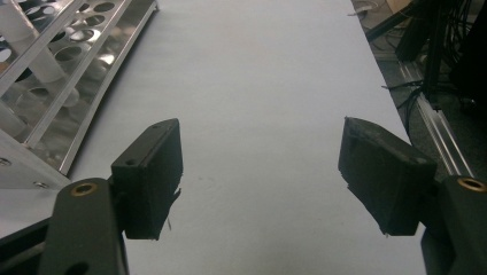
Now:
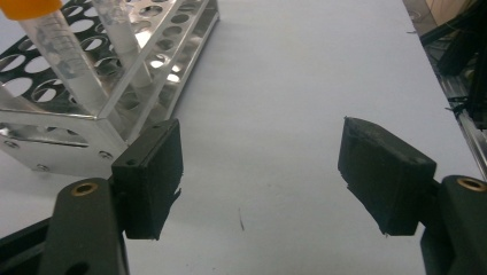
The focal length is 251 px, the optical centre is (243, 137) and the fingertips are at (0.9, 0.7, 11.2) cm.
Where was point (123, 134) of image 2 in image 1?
[20, 136]
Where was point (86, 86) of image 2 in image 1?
out of view
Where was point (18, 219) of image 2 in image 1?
out of view
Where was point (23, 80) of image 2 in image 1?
out of view
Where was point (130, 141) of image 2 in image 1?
[31, 143]
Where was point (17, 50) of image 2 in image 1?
out of view
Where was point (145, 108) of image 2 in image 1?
[52, 104]
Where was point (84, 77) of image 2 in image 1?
out of view
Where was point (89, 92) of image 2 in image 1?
out of view
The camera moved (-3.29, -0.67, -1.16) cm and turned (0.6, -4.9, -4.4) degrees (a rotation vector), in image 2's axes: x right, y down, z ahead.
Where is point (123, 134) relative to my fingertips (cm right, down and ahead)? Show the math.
Match in image 1: (20, 136)
Lens distortion: small
Corrected for the turn = (20, 136) rotated by (-0.6, 4.9, 4.4) degrees = (56, 123)
Parallax in x = 56 - 123 = -67 px
Pixels from centre = 56 - 243 = -187 px
Depth = (focal length * move right - pixels from centre * move ahead) / parallax = (251 * (-3.29) - (-187) * (-1.16)) / (-67) = (-825.79 - 216.92) / (-67) = -1042.71 / (-67) = 15.6 cm
Right of the camera = (x - centre x) * depth / focal length = (123 - 243) * 15.6 / 251 = -7.5 cm
Down from the camera = (y - centre y) * depth / focal length = (134 - 137) * 15.6 / 251 = -0.2 cm
Offset = (right, down, depth) - fingertips = (-7.5, -0.2, 15.6) - (0.9, 0.7, 11.2) = (-8.4, -0.9, 4.4) cm
Between the fingers? no
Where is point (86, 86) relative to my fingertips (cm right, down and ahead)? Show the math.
Match in image 1: out of view, so can't triangulate
Estimated depth ~ 13.1 cm
Right of the camera = (x - centre x) * depth / focal length = (86 - 243) * 13.1 / 251 = -8.2 cm
Down from the camera = (y - centre y) * depth / focal length = (86 - 137) * 13.1 / 251 = -2.7 cm
Offset = (right, down, depth) - fingertips = (-8.2, -2.7, 13.1) - (0.9, 0.7, 11.2) = (-9.1, -3.4, 1.9) cm
Between the fingers? no
